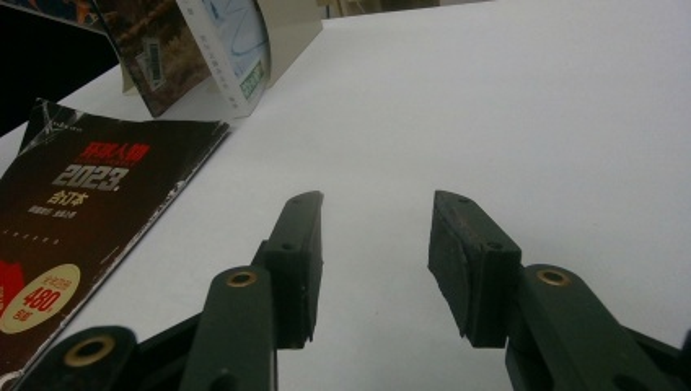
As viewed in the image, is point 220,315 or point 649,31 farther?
point 649,31

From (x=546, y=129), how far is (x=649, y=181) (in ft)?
0.189

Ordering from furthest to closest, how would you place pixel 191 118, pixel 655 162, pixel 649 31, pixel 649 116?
pixel 191 118
pixel 649 31
pixel 649 116
pixel 655 162

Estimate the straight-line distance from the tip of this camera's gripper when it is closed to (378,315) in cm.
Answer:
5.9

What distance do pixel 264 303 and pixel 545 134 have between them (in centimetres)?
19.8

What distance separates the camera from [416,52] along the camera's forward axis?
1.023 ft

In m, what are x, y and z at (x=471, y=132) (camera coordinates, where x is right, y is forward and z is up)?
(0.079, 0.220, 0.039)

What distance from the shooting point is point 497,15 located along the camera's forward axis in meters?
0.326

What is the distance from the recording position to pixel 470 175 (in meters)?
0.195

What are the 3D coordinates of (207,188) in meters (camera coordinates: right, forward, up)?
(-0.095, 0.244, 0.005)

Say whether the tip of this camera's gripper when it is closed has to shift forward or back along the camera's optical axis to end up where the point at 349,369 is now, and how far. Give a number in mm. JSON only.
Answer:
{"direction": "forward", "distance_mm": 26}

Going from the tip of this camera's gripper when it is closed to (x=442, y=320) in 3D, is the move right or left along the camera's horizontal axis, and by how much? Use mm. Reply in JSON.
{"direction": "right", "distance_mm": 30}

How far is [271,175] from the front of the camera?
0.237 metres

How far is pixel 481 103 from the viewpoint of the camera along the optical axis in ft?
0.779

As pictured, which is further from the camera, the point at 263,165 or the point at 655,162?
the point at 263,165

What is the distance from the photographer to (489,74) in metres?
0.260

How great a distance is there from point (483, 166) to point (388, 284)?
0.088 m

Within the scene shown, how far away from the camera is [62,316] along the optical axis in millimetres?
188

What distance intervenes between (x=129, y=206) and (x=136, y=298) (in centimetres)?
8.2

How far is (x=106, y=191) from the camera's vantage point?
0.864 feet

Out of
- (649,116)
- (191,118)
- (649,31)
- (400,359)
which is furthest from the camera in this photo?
(191,118)

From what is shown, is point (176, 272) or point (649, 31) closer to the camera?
point (176, 272)

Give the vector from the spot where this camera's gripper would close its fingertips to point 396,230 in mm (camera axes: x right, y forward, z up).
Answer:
(17, 68, -11)

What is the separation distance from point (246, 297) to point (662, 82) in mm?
266

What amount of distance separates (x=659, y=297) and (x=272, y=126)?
0.816ft

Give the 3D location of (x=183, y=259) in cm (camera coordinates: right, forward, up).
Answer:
(-9.2, 20.1, -3.6)

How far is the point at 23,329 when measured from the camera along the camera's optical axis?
0.187 metres
